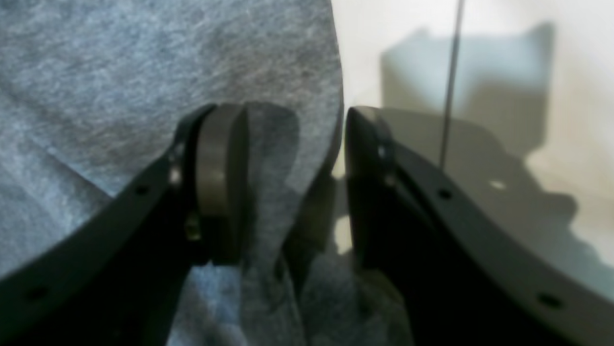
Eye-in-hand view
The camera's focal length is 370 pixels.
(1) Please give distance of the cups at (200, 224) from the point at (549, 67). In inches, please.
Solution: I can't see the cups here.
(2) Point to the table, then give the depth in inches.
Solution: (601, 56), 3.2 inches
